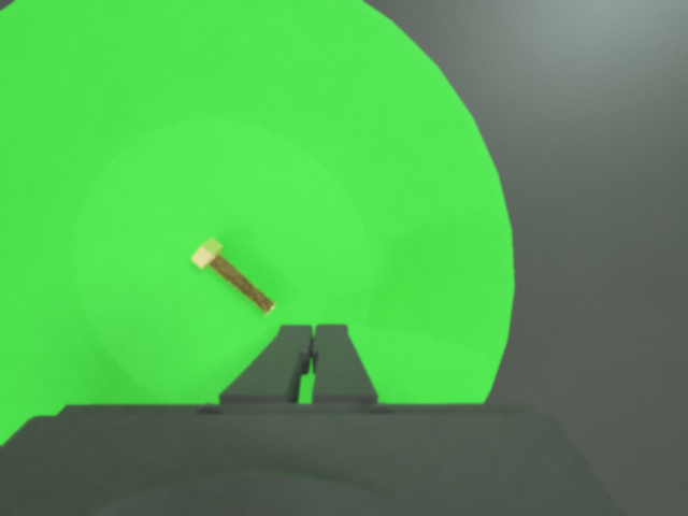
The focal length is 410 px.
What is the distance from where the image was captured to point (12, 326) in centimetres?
13.8

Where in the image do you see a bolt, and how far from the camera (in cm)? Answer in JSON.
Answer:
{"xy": [230, 273], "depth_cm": 13.1}

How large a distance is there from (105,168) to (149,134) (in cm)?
1.9

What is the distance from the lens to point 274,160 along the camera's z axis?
12.9 centimetres

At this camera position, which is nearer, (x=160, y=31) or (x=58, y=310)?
(x=160, y=31)

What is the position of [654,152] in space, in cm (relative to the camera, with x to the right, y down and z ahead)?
(9.4, -3.2, 12.4)

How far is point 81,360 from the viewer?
145 millimetres

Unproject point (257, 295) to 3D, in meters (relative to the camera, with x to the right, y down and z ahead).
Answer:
(-0.028, 0.012, 0.131)

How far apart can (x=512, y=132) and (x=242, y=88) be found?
8.3 cm

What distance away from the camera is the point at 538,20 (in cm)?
11.9

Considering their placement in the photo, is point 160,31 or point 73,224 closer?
point 160,31

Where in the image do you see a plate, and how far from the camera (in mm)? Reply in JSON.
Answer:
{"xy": [253, 169], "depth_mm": 130}

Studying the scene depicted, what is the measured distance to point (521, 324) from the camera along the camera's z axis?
0.452 ft

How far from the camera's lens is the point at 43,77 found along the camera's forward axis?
4.63 inches

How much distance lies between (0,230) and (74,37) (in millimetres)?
66

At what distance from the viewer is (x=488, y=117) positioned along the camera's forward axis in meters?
0.125

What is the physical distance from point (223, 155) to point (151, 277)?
49 mm

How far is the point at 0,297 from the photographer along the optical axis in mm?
135

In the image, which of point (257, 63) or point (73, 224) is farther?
point (73, 224)
